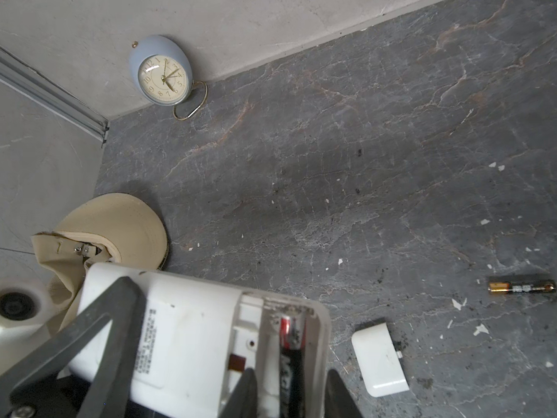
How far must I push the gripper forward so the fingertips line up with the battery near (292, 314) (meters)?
0.013 metres

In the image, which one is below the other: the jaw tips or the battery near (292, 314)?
the jaw tips

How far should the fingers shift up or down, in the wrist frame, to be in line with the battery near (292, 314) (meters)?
up by 0.018 metres

